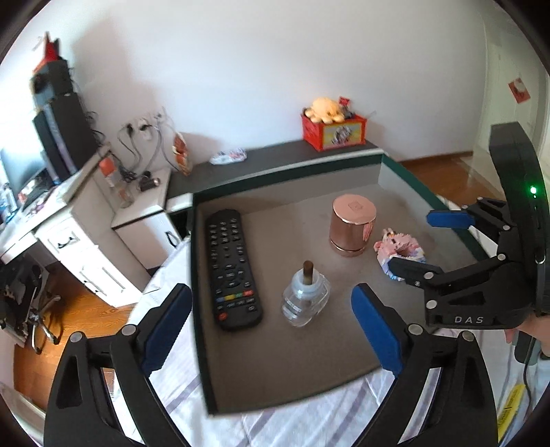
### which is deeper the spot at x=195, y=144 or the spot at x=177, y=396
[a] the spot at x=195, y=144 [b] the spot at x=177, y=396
[a]

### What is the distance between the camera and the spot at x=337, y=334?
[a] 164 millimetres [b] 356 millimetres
[a]

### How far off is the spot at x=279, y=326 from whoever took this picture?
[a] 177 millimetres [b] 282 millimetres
[a]

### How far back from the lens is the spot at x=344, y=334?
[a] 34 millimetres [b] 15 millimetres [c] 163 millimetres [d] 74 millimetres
[c]

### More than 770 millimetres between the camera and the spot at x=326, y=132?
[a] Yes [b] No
[a]

